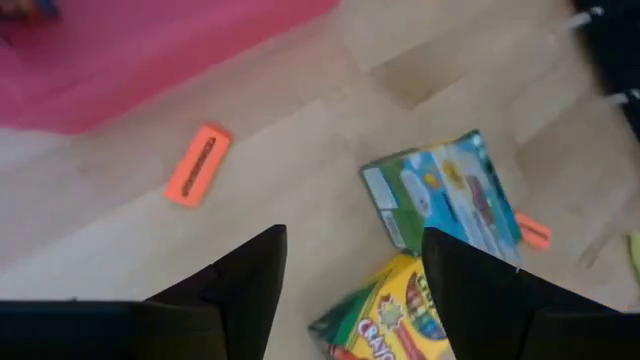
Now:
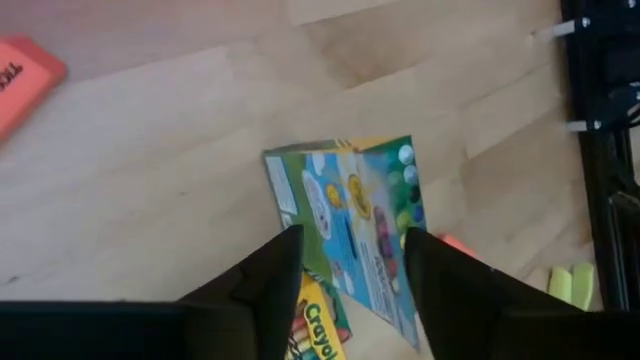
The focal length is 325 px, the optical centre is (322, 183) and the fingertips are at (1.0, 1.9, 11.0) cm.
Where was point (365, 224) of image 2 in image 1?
[461, 192]
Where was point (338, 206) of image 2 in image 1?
[436, 187]
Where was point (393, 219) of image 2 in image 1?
[484, 180]
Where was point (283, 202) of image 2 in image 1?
[382, 202]
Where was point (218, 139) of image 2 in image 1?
[326, 165]
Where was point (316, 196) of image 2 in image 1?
[415, 186]
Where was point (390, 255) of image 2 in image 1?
[485, 208]
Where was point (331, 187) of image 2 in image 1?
[428, 175]
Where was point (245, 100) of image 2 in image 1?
[339, 132]
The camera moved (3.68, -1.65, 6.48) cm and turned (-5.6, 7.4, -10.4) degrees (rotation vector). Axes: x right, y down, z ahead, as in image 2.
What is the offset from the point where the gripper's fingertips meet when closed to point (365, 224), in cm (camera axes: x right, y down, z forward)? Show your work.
Match in image 1: (461, 192)
Lens distortion: small
Without the rotation = (461, 192) rotated by (5.6, -7.4, 10.4) degrees = (413, 181)
Parallax in x = 413 - 365 = 48 px
Pixels from centre = 413 - 322 = 91 px
Depth = (focal length * move right - pixels from centre * move ahead) / parallax = (325 * 3.68 - 91 * 6.48) / 48 = (1196 - 589.68) / 48 = 606.32 / 48 = 12.6 cm
Right of the camera = (x - centre x) * depth / focal length = (365 - 322) * 12.6 / 325 = 1.7 cm
Down from the camera = (y - centre y) * depth / focal length = (224 - 183) * 12.6 / 325 = 1.6 cm
From the fingertips = (right, down, depth) - fingertips = (1.7, 1.6, 12.6) - (1.0, 1.9, 11.0) = (0.7, -0.3, 1.6) cm
Would closing now pinch that exact spot? no
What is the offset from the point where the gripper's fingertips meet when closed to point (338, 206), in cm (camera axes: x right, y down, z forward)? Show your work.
Match in image 1: (436, 187)
Lens distortion: small
Without the rotation = (436, 187) rotated by (5.6, -7.4, 10.4) degrees = (391, 172)
Parallax in x = 391 - 338 = 53 px
Pixels from centre = 391 - 322 = 69 px
Depth = (focal length * move right - pixels from centre * move ahead) / parallax = (325 * 3.68 - 69 * 6.48) / 53 = (1196 - 447.12) / 53 = 748.88 / 53 = 14.1 cm
Right of the camera = (x - centre x) * depth / focal length = (338 - 322) * 14.1 / 325 = 0.7 cm
Down from the camera = (y - centre y) * depth / focal length = (206 - 183) * 14.1 / 325 = 1.0 cm
From the fingertips = (right, down, depth) - fingertips = (0.7, 1.0, 14.1) - (1.0, 1.9, 11.0) = (-0.3, -0.9, 3.1) cm
Would closing now pinch that exact spot? no
